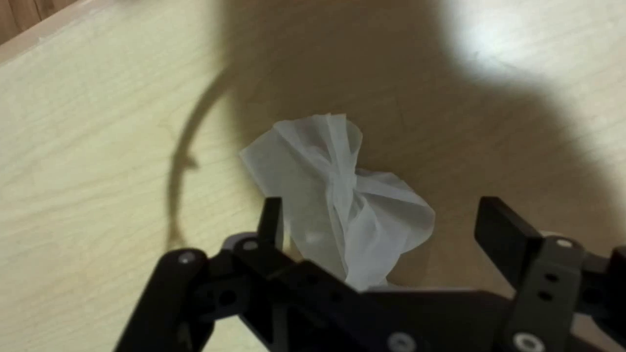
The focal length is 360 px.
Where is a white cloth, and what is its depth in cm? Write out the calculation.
Position in the image: (359, 219)
Endpoints: (272, 128), (395, 262)
Apparent size = √((395 − 272)² + (262 − 128)²) = 182 px
True size ≈ 11.3 cm
Distance = focal length × true size / apparent size = 360 × 11.3 / 182 = 22.4 cm
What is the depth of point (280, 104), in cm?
23.1
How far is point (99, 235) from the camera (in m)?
0.265
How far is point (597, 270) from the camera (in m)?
0.112
